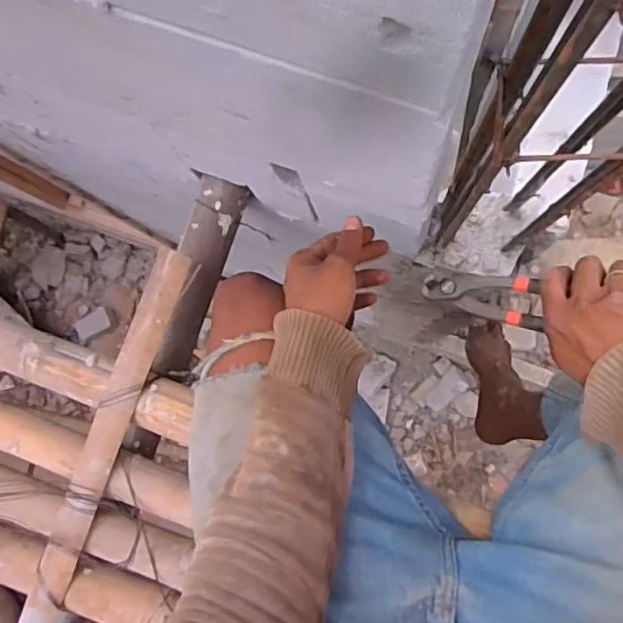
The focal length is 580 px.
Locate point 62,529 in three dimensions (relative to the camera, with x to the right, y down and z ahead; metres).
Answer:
(-0.264, 0.232, 0.596)

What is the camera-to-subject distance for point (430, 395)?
2618 millimetres

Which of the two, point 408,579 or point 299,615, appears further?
point 408,579

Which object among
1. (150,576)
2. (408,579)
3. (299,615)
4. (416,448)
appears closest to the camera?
(299,615)

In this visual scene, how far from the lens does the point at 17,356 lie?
0.625 m

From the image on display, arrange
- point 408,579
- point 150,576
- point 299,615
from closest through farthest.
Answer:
point 299,615, point 408,579, point 150,576

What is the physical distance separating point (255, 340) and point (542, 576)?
310 millimetres

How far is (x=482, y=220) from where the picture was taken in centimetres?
68.5

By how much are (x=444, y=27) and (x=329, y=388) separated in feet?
0.971

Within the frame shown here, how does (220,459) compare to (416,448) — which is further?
(416,448)

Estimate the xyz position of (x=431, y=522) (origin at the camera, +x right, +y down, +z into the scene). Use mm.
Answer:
(107, 189, 502)

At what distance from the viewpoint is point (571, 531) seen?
0.458 metres

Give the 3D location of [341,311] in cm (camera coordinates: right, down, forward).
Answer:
(2.4, 0.1, 47.7)

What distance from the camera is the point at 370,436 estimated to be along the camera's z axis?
533mm

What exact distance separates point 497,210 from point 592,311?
228mm

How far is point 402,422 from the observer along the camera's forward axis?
269.8cm

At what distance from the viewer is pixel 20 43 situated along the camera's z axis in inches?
17.85

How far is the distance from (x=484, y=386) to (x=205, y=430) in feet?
1.972

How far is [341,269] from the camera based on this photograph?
1.561ft

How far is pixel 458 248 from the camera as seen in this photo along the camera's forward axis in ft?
2.209

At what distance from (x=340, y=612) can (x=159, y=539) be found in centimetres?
23.7

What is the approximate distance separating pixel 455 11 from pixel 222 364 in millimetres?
375
